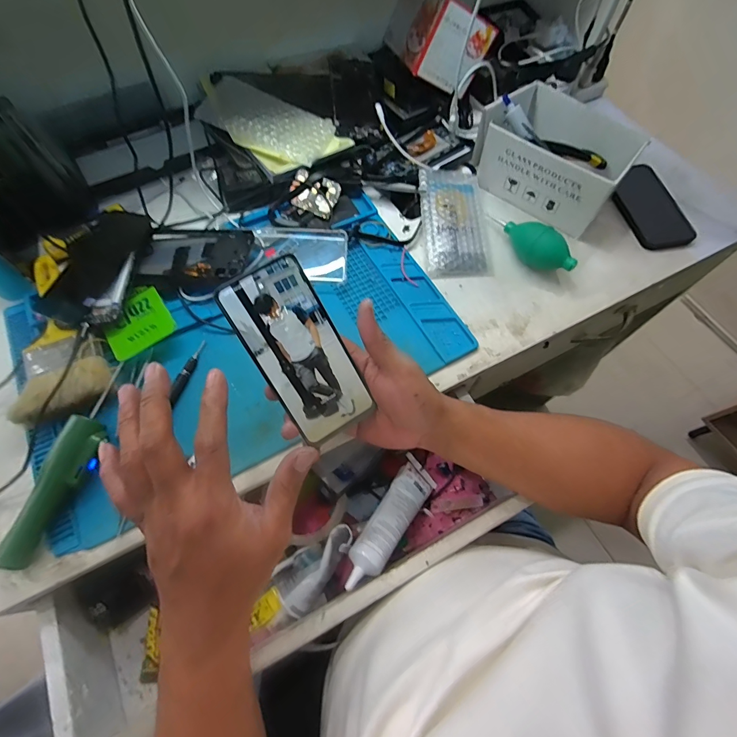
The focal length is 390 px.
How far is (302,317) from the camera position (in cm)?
33.2

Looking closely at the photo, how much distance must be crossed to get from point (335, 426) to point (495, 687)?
0.711 feet

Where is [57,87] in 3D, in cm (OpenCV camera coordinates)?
(-41.3, -37.3, 51.3)

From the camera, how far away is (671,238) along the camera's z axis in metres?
0.534

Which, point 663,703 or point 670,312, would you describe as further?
point 670,312

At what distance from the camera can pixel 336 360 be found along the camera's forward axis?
348 mm

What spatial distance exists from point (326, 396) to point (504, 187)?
1.401ft

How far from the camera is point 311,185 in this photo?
0.530 m

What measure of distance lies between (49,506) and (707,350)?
5.768ft

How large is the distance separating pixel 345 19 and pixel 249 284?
0.601m

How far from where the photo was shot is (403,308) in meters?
0.481

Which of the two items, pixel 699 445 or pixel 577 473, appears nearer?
pixel 577 473

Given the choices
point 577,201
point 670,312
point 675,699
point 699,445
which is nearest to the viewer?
point 675,699

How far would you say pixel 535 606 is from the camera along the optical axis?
0.945 feet

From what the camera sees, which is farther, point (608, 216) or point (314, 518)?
point (608, 216)

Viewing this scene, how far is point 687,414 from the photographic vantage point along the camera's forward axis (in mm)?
1234

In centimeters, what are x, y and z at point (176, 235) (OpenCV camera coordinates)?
(-25.3, -17.5, 51.0)

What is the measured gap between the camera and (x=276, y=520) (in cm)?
28.2

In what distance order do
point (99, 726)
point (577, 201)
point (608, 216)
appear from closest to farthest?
1. point (99, 726)
2. point (577, 201)
3. point (608, 216)

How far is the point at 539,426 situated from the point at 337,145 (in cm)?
46.9

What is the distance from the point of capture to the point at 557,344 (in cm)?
56.8

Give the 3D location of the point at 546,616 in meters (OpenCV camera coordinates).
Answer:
(0.126, 0.176, 0.273)

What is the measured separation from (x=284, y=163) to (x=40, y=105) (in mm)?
326
